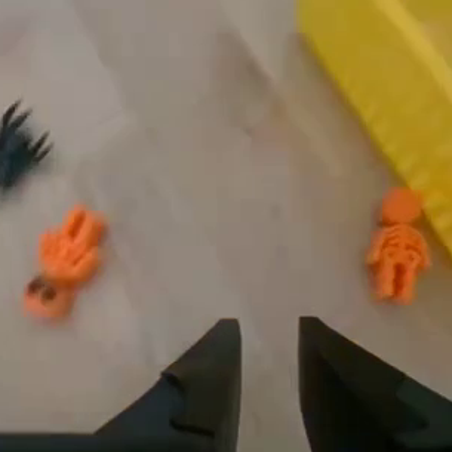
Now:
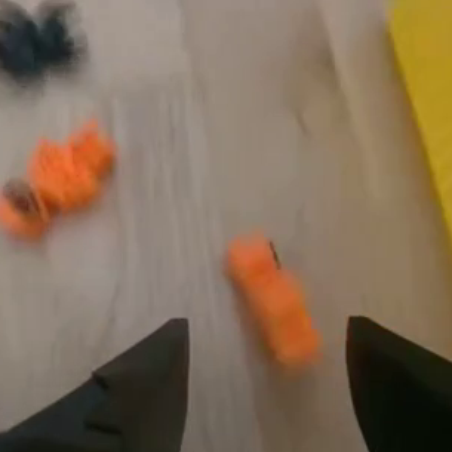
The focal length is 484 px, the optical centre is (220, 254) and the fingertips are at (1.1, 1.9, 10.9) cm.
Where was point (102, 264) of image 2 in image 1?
[125, 316]
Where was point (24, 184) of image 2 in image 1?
[41, 276]
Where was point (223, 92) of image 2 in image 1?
[171, 131]
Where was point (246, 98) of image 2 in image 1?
[192, 128]
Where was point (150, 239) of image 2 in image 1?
[157, 281]
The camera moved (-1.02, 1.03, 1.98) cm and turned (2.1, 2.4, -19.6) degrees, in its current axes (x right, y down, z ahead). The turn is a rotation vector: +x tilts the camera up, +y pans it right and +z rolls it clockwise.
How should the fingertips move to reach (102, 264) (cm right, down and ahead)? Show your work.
Match in image 1: (125, 316)
Lens distortion: small
Without the rotation = (125, 316) rotated by (-2.1, -2.4, 19.6) degrees = (85, 295)
Disparity in y = 295 - 264 = 31 px
Pixels from centre = 295 - 254 = 41 px
Depth = (focal length * move down - pixels from centre * move ahead) / disparity = (484 * 1.03 - 41 * 1.98) / 31 = (498.52 - 81.18) / 31 = 417.34 / 31 = 13.5 cm
Right of the camera = (x - centre x) * depth / focal length = (102 - 220) * 13.5 / 484 = -3.3 cm
Down from the camera = (y - centre y) * depth / focal length = (264 - 254) * 13.5 / 484 = 0.3 cm
Offset = (right, down, depth) - fingertips = (-3.3, 0.3, 13.5) - (1.1, 1.9, 10.9) = (-4.4, -1.6, 2.6) cm
Would the fingertips close on that exact spot? no
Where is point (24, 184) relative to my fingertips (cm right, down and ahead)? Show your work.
Match in image 1: (41, 276)
Lens distortion: small
Without the rotation = (41, 276) rotated by (-2.1, -2.4, 19.6) degrees = (18, 228)
Disparity in y = 228 - 184 = 44 px
Pixels from centre = 228 - 254 = -26 px
Depth = (focal length * move down - pixels from centre * move ahead) / disparity = (484 * 1.03 - (-26) * 1.98) / 44 = (498.52 - (-51.48)) / 44 = 550 / 44 = 12.5 cm
Right of the camera = (x - centre x) * depth / focal length = (24 - 220) * 12.5 / 484 = -5.1 cm
Down from the camera = (y - centre y) * depth / focal length = (184 - 254) * 12.5 / 484 = -1.8 cm
Offset = (right, down, depth) - fingertips = (-5.1, -1.8, 12.5) - (1.1, 1.9, 10.9) = (-6.2, -3.7, 1.6) cm
Would the fingertips close on that exact spot? no
